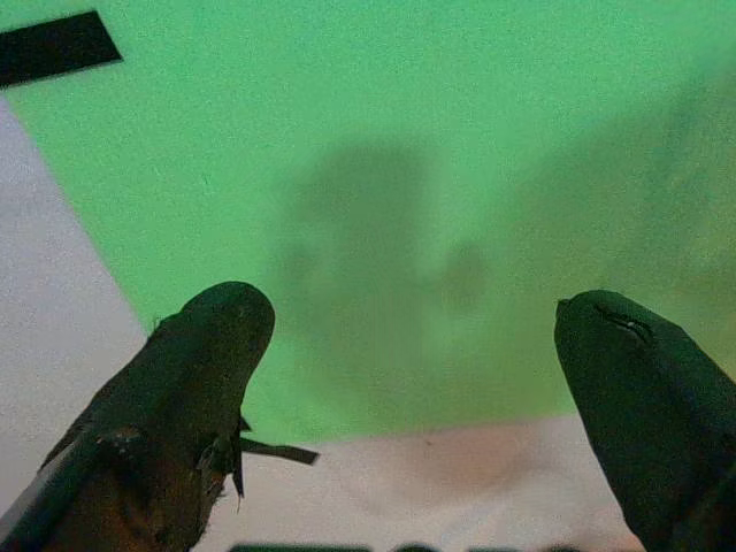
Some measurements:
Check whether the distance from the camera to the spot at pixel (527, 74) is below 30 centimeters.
Yes
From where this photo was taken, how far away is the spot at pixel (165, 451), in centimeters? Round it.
About 6 centimeters
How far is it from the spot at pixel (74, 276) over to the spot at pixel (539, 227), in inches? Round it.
About 9 inches
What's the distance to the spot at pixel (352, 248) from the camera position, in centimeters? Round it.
About 22 centimeters
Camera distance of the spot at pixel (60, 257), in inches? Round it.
About 9 inches
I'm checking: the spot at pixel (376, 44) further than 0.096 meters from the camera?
Yes
